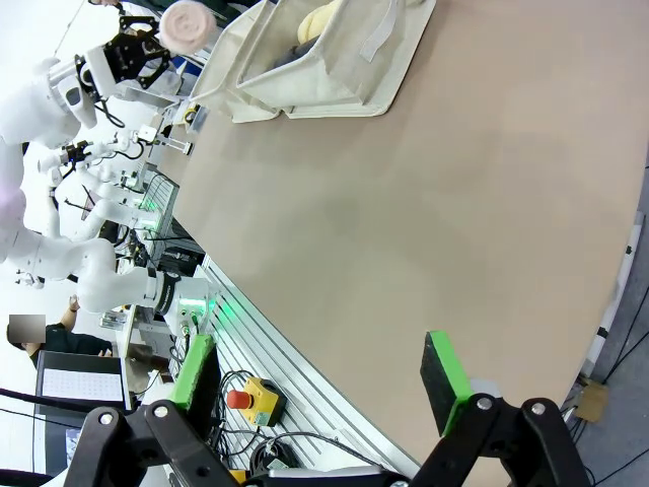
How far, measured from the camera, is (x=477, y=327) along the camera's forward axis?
0.951 feet

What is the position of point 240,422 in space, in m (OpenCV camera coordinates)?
(-0.197, 0.400, 0.775)

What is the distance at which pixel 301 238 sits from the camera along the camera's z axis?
0.52 metres

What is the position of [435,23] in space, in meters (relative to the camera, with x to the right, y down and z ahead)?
(0.147, -0.304, 0.415)

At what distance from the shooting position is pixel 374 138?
45.3 cm

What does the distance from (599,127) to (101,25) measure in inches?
235.27

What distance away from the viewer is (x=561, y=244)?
0.25m

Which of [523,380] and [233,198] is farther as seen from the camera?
[233,198]

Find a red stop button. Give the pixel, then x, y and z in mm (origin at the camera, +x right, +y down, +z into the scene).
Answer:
[238,397], at (-166, 280, 650)

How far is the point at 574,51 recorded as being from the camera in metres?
0.26

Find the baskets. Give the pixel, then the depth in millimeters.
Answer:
(334, 87), 411 millimeters

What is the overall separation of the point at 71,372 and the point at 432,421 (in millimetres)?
1306

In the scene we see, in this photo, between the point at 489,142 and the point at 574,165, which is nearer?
the point at 574,165

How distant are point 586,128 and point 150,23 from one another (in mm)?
586

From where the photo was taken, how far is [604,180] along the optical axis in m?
0.23

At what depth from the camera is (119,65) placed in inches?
17.66

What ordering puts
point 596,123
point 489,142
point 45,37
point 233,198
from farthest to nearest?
point 45,37, point 233,198, point 489,142, point 596,123

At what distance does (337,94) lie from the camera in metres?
0.43

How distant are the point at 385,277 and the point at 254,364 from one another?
0.53m
